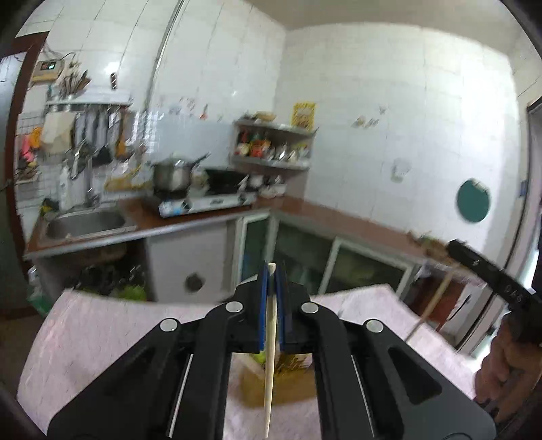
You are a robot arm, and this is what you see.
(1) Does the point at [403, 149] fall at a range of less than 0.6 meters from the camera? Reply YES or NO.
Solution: NO
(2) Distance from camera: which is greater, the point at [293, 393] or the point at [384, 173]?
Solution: the point at [384, 173]
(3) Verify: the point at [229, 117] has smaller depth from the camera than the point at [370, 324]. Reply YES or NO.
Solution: NO
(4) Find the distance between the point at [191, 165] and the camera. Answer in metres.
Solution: approximately 1.088 meters
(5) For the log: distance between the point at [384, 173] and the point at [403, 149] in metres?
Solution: approximately 0.260 meters
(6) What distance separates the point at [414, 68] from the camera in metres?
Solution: approximately 1.111 meters
